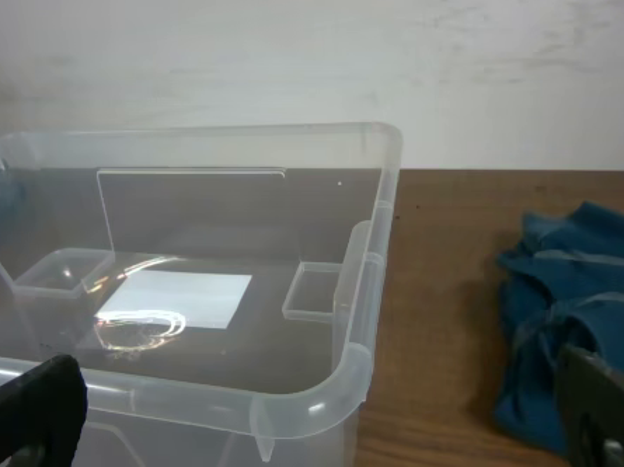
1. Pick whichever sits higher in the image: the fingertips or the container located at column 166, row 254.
In the image, the container located at column 166, row 254 appears higher than the fingertips.
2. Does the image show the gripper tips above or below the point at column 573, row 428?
The gripper tips appear above the point at column 573, row 428 in the image.
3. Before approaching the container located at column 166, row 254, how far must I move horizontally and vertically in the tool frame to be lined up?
It's 5.6 in left and 6.5 in down in the gripper's frame.
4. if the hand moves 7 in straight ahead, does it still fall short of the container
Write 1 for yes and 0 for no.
1
